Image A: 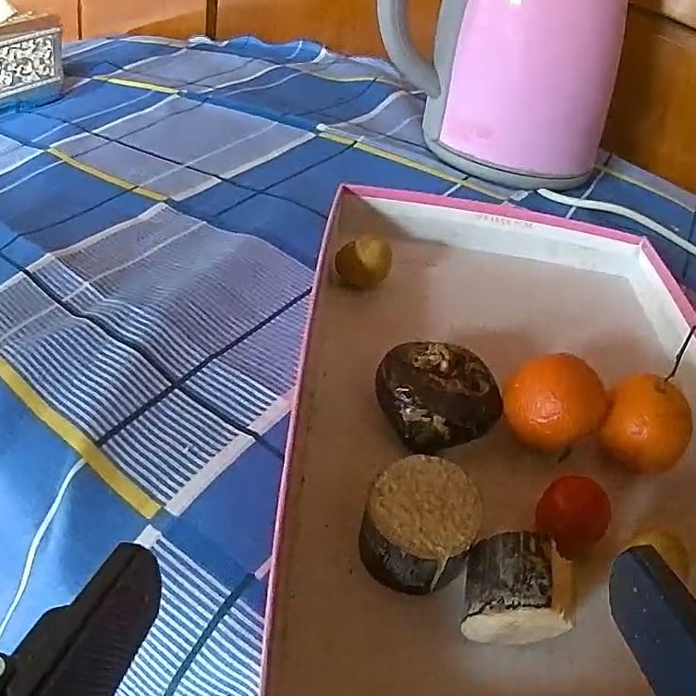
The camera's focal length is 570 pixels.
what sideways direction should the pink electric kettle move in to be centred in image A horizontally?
left
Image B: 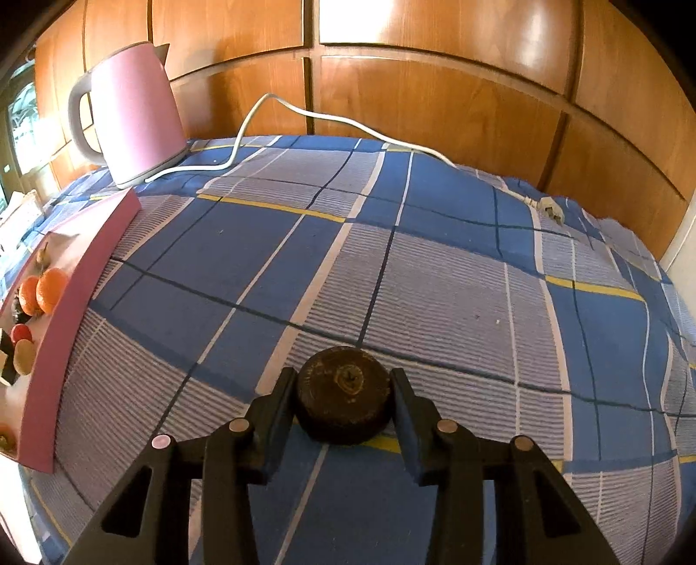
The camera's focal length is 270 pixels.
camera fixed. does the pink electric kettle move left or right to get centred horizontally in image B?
right
